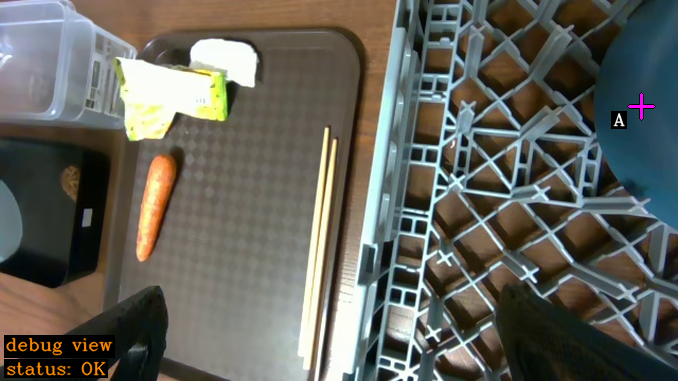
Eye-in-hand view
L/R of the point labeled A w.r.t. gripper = right
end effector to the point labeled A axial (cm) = 14.1
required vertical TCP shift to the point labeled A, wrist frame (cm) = 3.0 up
